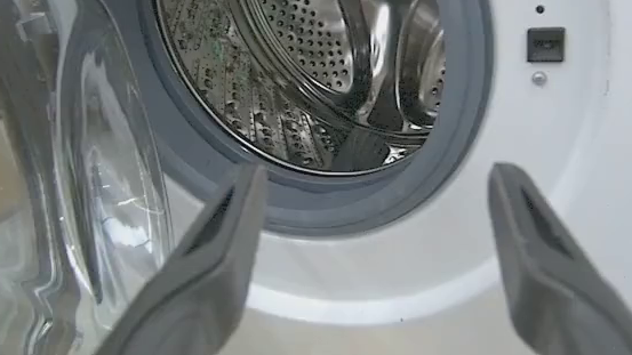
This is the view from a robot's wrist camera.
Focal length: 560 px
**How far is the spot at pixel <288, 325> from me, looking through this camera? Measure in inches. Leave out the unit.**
20.9

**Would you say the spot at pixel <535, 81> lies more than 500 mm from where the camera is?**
no

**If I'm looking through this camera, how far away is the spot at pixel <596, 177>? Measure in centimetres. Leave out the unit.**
33.7

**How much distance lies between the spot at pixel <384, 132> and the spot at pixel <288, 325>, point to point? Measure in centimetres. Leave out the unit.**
36.1

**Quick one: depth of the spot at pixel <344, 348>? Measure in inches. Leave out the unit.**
20.2

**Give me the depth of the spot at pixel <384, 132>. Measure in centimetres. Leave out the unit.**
80.3

